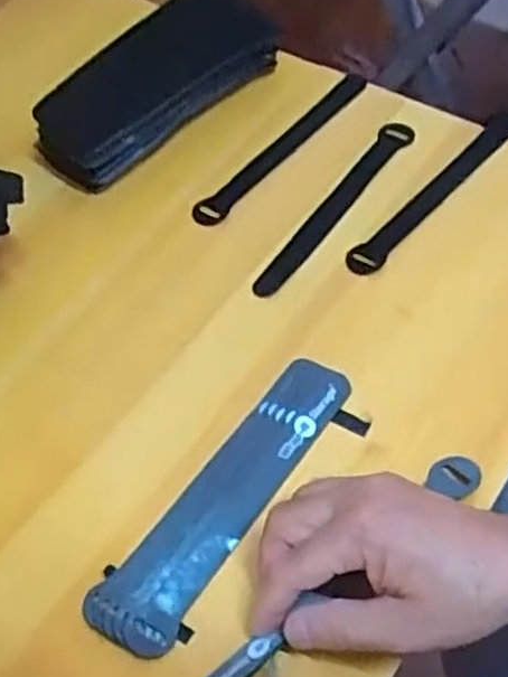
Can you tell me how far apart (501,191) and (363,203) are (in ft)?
0.329

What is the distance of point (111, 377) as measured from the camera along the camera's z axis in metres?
0.491

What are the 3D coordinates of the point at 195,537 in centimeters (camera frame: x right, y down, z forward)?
(-3.3, 11.1, 41.9)

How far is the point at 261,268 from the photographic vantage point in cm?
52.6

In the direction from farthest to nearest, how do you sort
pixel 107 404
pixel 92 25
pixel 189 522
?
pixel 92 25 > pixel 107 404 > pixel 189 522

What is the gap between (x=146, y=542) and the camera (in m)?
0.416

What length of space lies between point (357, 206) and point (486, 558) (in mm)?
295

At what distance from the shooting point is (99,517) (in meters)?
0.429

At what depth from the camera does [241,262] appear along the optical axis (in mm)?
534

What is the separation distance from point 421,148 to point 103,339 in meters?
0.285

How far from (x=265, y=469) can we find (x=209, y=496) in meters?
0.036

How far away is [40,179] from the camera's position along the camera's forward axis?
1.987 ft

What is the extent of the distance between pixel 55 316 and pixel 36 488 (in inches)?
5.12

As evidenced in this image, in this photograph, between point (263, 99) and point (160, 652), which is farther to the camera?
point (263, 99)

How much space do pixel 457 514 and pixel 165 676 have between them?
0.168 meters

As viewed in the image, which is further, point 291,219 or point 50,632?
point 291,219

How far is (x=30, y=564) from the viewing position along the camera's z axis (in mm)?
405

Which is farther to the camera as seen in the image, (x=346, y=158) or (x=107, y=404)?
(x=346, y=158)

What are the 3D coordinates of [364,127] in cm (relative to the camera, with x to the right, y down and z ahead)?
(8.5, -16.0, 61.0)

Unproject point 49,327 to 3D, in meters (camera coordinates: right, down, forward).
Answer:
(-0.134, -0.006, 0.515)

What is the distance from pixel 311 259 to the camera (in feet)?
1.736

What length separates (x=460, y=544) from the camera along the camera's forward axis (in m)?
0.334

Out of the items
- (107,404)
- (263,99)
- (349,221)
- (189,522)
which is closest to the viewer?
(189,522)
